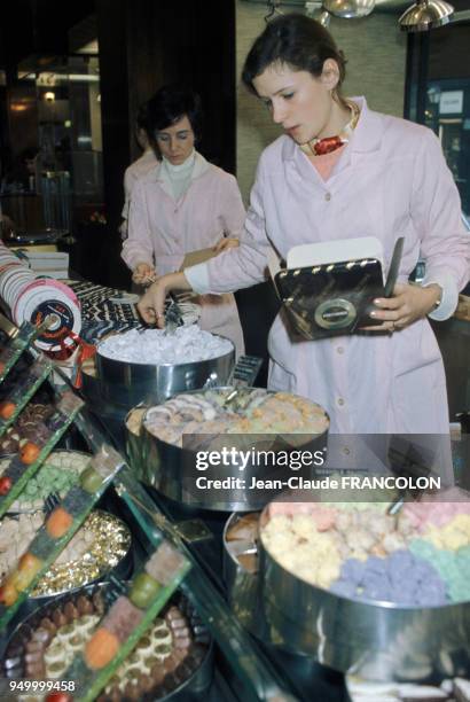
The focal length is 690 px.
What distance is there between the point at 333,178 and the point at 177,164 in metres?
1.92

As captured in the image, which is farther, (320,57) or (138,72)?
(138,72)

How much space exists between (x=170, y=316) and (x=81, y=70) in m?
11.8

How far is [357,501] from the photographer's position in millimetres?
1234

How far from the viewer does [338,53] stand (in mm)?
2047

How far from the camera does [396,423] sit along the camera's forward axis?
222cm

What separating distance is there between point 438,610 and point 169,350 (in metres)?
1.24

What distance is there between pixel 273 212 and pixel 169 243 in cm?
179

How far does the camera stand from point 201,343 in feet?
6.81

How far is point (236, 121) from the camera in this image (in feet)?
21.9

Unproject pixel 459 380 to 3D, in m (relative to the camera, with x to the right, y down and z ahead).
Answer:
(1.56, 0.20, 4.82)

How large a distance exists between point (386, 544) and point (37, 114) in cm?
1508

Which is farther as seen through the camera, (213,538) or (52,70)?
(52,70)

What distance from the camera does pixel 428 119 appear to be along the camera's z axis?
7.59 metres

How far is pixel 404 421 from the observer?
2.23 metres

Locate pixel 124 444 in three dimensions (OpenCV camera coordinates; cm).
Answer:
(-28, 24, 177)

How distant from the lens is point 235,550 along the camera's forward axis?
45.4 inches

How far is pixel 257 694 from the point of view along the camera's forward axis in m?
0.83

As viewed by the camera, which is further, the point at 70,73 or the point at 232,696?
the point at 70,73

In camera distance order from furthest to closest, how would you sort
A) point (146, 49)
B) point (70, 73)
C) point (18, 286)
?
point (70, 73)
point (146, 49)
point (18, 286)

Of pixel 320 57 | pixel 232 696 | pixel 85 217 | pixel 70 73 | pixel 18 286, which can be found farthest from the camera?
pixel 70 73

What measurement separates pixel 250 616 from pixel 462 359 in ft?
13.2

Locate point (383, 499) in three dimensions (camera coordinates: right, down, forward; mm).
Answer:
(268, 268, 1249)
